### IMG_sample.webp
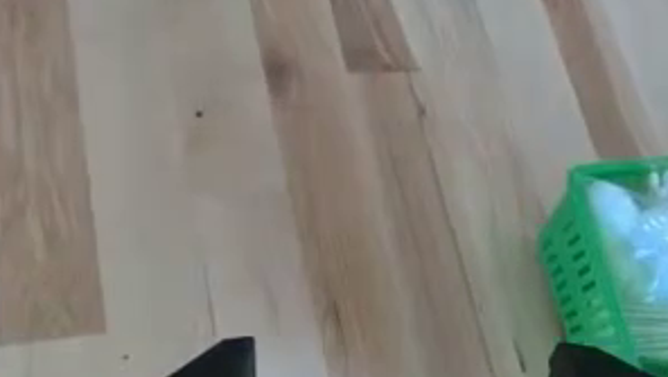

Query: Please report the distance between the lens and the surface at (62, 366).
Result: About 11.1 inches from the camera.
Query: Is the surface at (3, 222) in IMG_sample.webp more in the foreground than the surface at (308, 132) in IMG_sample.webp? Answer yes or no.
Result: Yes
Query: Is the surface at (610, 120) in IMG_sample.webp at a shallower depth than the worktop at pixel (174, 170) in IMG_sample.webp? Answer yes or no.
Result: No
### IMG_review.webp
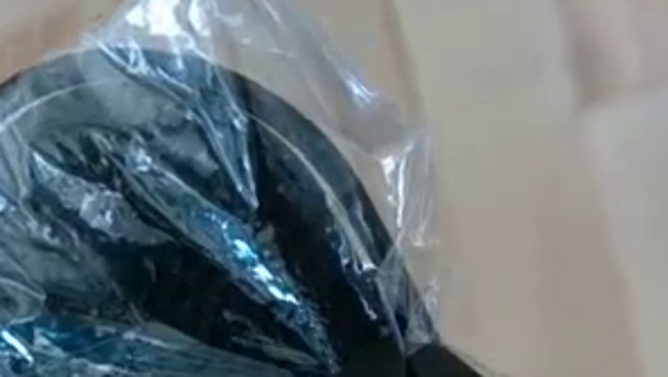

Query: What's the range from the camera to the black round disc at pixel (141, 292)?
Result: Estimated at 4.7 inches.
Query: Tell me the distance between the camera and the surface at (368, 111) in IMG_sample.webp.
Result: Roughly 14.7 inches from the viewpoint.
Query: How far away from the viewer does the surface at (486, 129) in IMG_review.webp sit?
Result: 8.4 inches from the camera.
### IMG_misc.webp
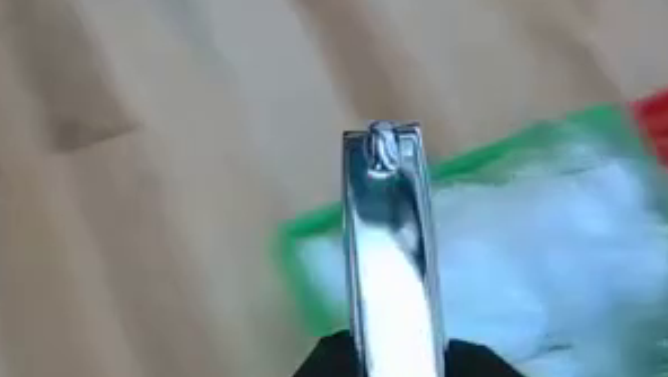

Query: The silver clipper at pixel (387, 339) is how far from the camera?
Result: 3.8 inches from the camera.
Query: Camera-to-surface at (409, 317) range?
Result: It's about 3.9 inches away.
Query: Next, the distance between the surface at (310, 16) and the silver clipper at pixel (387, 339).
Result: Straight line: 11.5 inches.
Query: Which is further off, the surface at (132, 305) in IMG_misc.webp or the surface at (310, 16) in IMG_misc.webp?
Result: The surface at (310, 16) in IMG_misc.webp is deeper.
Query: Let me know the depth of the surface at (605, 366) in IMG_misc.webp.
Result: Roughly 9.2 inches from the viewpoint.
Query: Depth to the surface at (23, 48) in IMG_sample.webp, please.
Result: It's roughly 13.2 inches from the lens.
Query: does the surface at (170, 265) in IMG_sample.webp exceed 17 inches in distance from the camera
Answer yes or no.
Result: No
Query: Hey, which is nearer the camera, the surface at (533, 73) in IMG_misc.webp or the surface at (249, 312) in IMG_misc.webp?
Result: The closer one is the surface at (249, 312) in IMG_misc.webp.
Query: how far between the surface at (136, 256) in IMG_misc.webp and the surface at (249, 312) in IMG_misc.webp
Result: Best guess: 2.1 inches.
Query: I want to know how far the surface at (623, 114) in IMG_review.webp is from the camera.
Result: Roughly 8.1 inches from the viewpoint.
